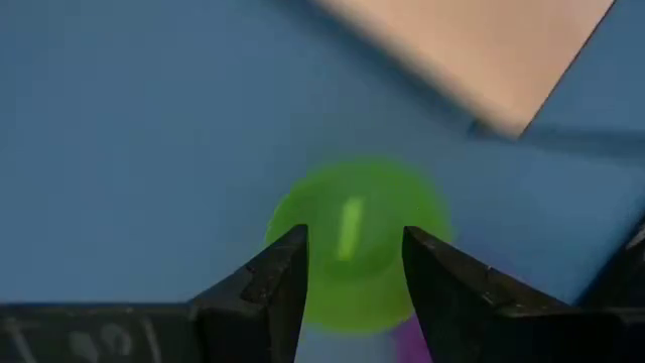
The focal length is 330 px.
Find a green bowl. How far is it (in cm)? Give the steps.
Pixel: (364, 198)
Endpoints: (327, 166), (402, 320)
Apparent size = sqrt((402 - 327)**2 + (320 - 166)**2) = 171 px
True size ~ 11.1 cm
Depth = focal length * true size / apparent size = 330 * 11.1 / 171 = 21.4 cm
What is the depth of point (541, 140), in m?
0.239
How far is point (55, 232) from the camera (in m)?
0.224
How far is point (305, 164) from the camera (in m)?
0.229
